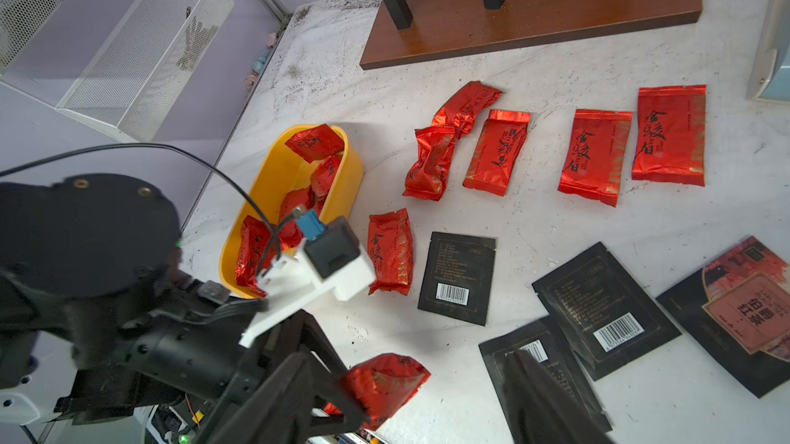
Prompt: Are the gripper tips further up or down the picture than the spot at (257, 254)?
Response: down

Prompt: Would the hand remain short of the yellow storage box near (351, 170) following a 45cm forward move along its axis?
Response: no

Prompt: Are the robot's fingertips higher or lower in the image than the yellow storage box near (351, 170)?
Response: lower

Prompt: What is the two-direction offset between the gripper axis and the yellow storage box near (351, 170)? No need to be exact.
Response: left: 8cm, then down: 6cm

